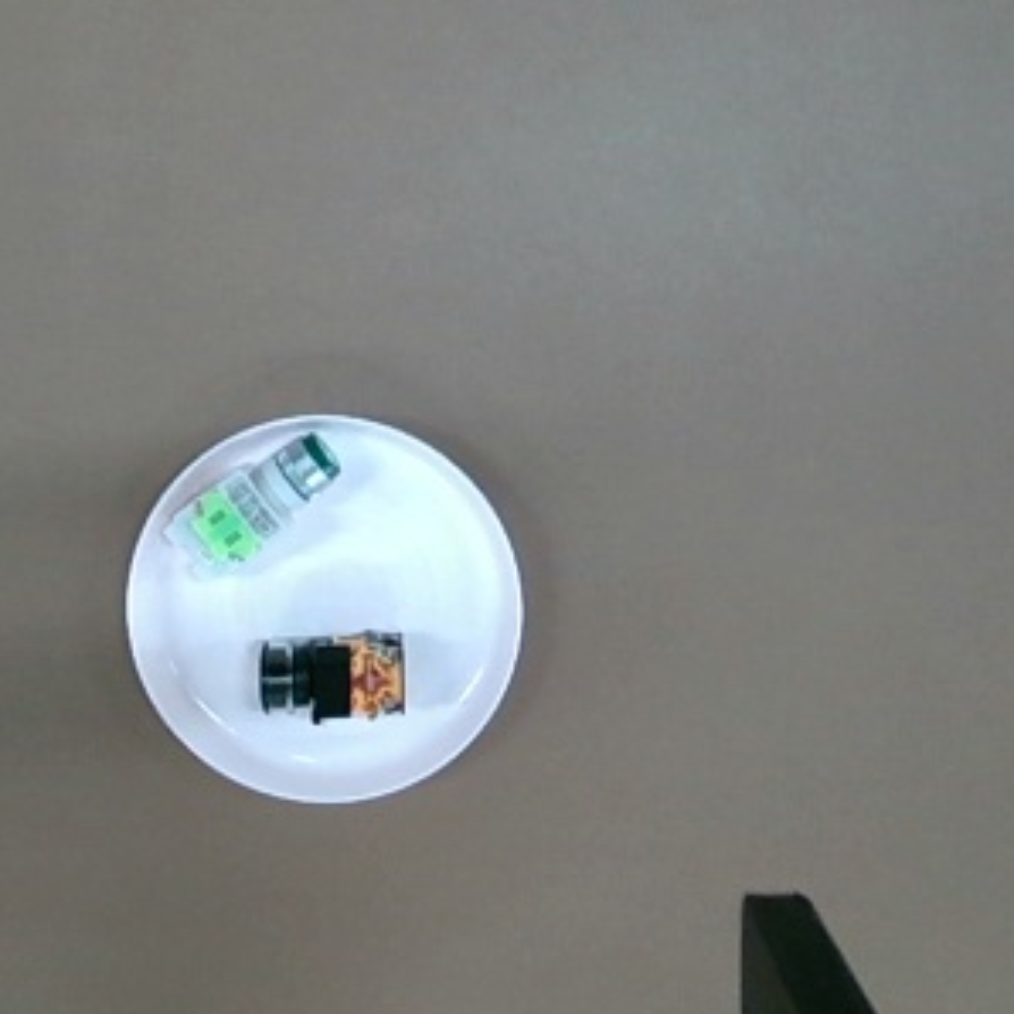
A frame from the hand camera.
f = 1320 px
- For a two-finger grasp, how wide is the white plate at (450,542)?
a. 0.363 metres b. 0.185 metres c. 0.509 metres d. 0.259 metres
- b.
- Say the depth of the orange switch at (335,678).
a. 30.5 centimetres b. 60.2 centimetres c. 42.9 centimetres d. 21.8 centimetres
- b.
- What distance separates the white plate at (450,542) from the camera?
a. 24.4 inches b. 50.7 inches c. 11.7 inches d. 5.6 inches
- a.
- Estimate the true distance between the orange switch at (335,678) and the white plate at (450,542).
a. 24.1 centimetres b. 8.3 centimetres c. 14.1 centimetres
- b.
